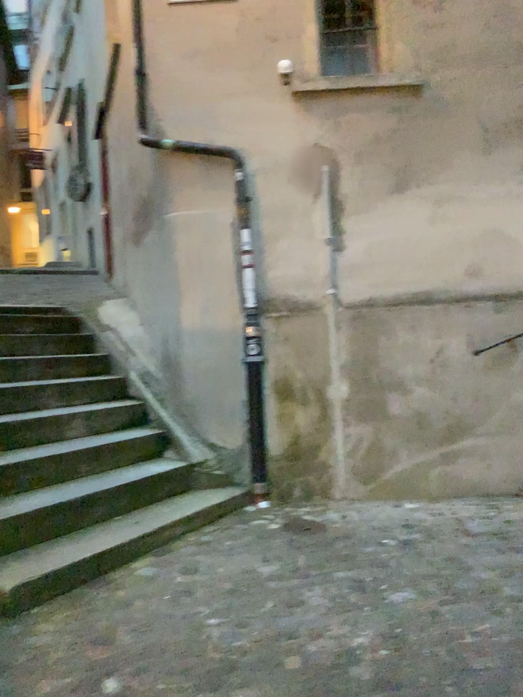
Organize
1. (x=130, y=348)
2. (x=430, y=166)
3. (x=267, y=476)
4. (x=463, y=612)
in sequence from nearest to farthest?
1. (x=463, y=612)
2. (x=267, y=476)
3. (x=430, y=166)
4. (x=130, y=348)

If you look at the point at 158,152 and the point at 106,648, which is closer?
the point at 106,648

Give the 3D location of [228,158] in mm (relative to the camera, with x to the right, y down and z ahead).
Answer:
(-225, -1308, 4137)

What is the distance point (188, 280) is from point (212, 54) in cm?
163

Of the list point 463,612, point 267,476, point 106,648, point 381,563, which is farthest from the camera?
point 267,476

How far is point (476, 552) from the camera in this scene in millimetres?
2893

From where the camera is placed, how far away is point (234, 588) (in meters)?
2.59

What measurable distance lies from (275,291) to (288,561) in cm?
186

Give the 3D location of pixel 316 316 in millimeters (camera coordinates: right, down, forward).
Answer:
(384, -173, 4000)

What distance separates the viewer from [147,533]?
3.10 metres

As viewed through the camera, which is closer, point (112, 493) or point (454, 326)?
point (112, 493)

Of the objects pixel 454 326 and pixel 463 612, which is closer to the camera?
pixel 463 612

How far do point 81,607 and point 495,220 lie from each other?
3.54 metres

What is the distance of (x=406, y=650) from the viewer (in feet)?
6.79

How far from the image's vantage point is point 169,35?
163 inches

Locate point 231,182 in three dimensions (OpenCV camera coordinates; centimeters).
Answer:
(-21, -113, 413)

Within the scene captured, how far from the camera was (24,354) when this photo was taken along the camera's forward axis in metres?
4.49

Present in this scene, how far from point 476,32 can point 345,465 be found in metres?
3.20

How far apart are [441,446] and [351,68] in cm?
285

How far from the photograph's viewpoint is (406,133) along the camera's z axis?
13.6ft

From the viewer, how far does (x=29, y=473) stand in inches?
129

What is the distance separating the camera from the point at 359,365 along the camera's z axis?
394 cm

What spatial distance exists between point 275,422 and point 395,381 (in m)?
0.86
